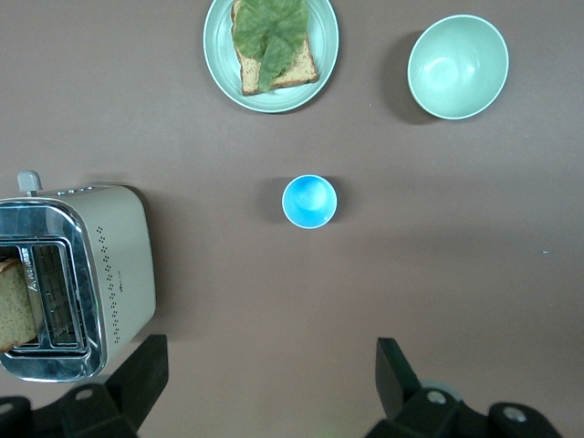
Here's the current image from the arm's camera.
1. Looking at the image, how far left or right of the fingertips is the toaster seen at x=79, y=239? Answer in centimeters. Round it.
25 cm left.
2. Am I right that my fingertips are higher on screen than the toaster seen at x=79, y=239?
No.
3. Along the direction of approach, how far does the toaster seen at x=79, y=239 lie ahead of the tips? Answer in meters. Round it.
Approx. 0.27 m.
